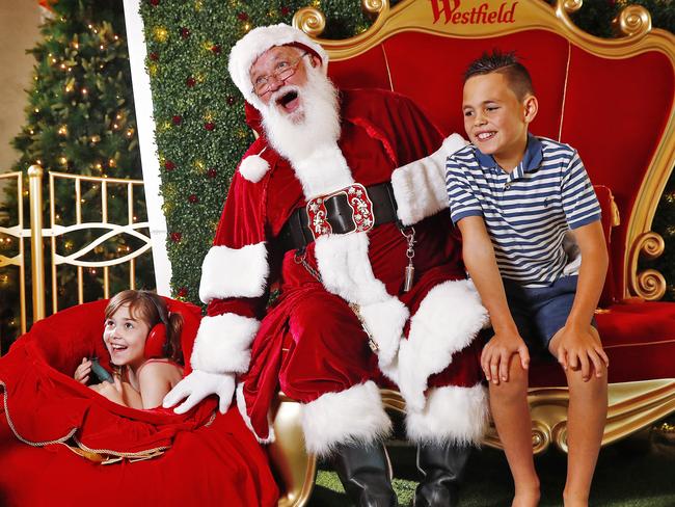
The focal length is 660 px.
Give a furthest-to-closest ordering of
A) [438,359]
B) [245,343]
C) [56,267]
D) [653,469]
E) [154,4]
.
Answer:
1. [56,267]
2. [154,4]
3. [653,469]
4. [245,343]
5. [438,359]

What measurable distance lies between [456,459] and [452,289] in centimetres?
50

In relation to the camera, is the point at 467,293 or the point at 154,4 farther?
the point at 154,4

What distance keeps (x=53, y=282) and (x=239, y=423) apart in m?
2.34

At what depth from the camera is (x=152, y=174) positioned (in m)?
3.57

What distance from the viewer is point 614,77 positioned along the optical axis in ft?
9.84

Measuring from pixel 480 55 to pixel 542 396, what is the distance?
1657mm

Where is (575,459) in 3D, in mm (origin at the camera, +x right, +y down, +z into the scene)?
(624, 540, 1733)

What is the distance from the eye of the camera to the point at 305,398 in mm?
1893

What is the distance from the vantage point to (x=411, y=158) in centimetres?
239

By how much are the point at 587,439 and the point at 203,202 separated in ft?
7.10

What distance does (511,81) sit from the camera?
1910mm

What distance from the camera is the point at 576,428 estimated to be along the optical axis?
1.75 m

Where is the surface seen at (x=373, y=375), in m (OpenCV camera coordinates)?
(0.11, 0.37, 2.01)

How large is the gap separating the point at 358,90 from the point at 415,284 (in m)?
0.83

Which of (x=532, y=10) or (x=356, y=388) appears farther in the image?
(x=532, y=10)

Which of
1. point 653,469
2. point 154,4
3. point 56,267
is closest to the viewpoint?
point 653,469

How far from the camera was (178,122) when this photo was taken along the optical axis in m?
3.26

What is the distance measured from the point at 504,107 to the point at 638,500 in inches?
56.6

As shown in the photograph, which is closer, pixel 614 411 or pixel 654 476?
pixel 614 411

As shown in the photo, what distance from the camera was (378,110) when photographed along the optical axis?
242 cm

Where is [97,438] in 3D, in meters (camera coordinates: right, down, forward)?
(-0.70, 0.54, 1.94)

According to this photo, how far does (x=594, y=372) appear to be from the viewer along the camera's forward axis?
5.66ft
